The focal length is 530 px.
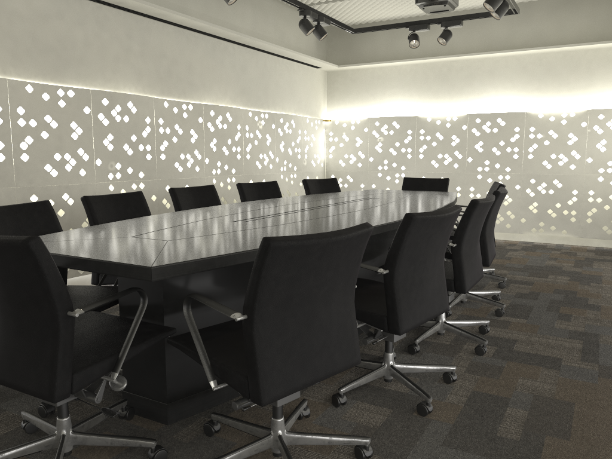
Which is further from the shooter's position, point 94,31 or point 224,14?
point 224,14

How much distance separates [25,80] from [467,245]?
9.35 ft

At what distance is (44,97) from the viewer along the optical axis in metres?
3.46

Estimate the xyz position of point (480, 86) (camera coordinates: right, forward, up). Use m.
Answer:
(1.96, 5.94, 1.61)

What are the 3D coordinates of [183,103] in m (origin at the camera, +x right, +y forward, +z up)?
(-1.05, 4.53, 1.08)

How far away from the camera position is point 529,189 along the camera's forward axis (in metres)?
5.83

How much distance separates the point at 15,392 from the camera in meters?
2.15

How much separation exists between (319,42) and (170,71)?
2737mm

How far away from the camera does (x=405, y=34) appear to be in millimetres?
6288

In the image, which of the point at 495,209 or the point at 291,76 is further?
the point at 291,76

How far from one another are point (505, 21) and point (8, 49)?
4835 millimetres

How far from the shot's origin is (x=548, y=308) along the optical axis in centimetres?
332

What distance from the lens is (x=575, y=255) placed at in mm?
5087

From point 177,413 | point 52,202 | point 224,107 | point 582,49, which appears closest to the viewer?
point 177,413

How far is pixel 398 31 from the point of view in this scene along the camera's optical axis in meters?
6.32

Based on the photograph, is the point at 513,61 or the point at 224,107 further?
the point at 513,61

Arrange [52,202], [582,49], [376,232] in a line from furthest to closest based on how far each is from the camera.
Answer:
[582,49] → [52,202] → [376,232]

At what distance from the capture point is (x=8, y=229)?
2123mm

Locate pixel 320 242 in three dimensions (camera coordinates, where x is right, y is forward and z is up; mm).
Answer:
(38, 1370, -35)

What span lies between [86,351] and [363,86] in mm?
5672

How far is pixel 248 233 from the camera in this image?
2035 millimetres

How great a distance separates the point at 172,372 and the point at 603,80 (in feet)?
17.4

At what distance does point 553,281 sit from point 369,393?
2539 mm
